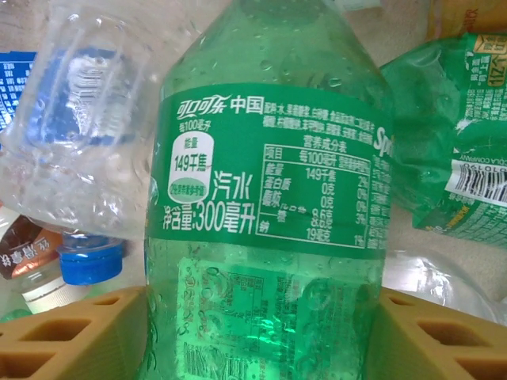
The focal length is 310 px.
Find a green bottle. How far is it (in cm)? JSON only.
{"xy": [268, 214], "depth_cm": 5.8}
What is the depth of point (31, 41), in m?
0.14
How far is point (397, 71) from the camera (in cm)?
10.7
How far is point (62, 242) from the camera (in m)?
0.17
